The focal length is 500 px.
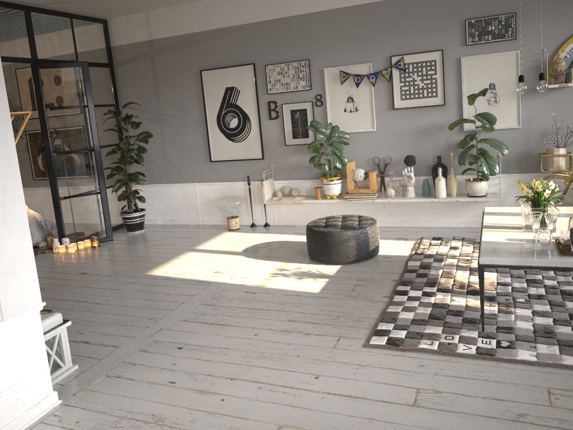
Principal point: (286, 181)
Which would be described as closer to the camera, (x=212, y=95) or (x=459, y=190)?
(x=459, y=190)

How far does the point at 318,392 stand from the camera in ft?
8.76

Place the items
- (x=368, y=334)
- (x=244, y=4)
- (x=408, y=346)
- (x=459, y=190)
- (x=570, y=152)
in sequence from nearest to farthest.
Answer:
(x=408, y=346), (x=368, y=334), (x=570, y=152), (x=459, y=190), (x=244, y=4)

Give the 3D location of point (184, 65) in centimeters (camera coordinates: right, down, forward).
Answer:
(-139, -157, 674)

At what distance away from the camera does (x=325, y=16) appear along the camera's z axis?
589 centimetres

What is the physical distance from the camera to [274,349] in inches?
125

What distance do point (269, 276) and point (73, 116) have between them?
11.2ft

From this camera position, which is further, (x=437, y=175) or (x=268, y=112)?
(x=268, y=112)

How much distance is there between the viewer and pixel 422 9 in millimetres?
5459

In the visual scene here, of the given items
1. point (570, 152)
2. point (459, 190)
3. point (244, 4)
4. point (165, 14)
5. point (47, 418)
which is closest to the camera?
point (47, 418)

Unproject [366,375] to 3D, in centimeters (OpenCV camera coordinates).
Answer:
(45, 109, 278)

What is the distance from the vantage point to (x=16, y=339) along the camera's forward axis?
256cm

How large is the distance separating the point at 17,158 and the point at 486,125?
4.24 metres

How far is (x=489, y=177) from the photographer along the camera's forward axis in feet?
17.9

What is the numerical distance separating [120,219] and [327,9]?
4142 millimetres

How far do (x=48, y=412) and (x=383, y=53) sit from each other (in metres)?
4.72

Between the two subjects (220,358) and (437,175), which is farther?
(437,175)

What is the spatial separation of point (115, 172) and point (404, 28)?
4.43 metres

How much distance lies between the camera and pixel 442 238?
523cm

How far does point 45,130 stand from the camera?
239 inches

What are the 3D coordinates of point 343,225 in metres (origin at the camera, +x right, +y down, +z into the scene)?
(0.56, 0.43, 4.85)

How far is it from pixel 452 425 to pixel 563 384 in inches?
26.9

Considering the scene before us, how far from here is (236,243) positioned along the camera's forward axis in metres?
5.82
